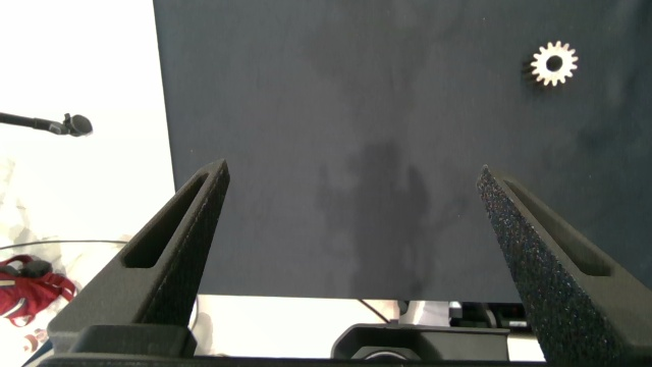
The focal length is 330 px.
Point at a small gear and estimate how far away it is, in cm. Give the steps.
Position in the image: (553, 64)
Endpoints: (540, 52), (569, 77)
Apparent span = √((569 - 540)² + (77 - 52)²) = 38 px
Real span ≈ 3.9 cm
Distance = focal length × real span / apparent span = 330 × 3.9 / 38 = 33.9 cm
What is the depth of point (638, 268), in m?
0.36
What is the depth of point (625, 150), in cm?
35.1
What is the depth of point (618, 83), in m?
0.34
